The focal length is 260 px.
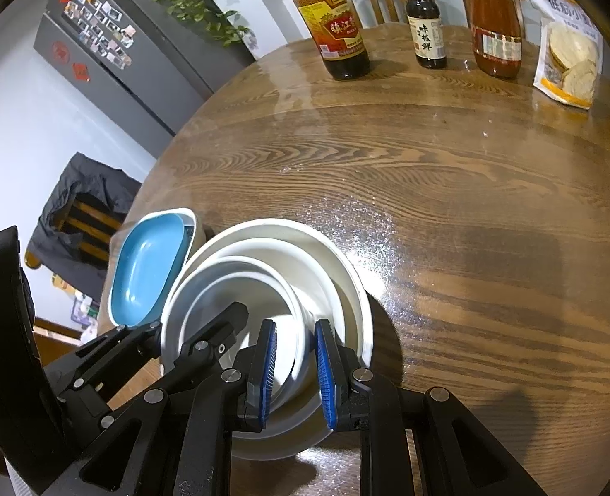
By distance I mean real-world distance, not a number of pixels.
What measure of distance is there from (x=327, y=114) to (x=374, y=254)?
0.628ft

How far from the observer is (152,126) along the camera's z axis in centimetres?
121.5

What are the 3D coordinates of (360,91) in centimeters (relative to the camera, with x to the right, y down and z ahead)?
(7.2, -20.0, 27.7)

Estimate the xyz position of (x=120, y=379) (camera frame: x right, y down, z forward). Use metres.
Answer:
(-0.101, 0.071, 0.099)

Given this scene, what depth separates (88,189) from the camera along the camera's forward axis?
2.151ft

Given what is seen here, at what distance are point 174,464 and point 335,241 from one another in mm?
179

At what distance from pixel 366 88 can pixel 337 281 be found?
0.887 ft

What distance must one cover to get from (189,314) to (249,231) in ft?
0.211

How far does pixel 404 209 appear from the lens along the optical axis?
0.189 meters

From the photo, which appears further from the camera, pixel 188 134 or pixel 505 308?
pixel 188 134

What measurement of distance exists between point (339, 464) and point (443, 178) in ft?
0.757

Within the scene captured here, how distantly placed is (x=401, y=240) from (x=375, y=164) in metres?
0.081

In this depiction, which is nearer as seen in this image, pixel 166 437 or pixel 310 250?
pixel 166 437

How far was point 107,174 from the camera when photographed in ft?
2.311

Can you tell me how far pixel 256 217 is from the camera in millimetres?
244

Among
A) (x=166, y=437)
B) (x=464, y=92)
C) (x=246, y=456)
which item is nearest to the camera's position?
(x=166, y=437)

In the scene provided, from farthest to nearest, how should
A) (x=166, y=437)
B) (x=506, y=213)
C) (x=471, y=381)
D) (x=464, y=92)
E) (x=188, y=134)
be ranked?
(x=188, y=134)
(x=464, y=92)
(x=506, y=213)
(x=471, y=381)
(x=166, y=437)

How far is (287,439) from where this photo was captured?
98 millimetres

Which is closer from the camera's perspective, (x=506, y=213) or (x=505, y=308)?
(x=505, y=308)

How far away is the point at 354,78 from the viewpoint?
295 mm

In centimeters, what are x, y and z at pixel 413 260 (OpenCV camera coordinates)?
(7.7, 0.8, 17.0)

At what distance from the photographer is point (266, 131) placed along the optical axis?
1.003ft

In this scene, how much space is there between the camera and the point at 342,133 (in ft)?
0.825
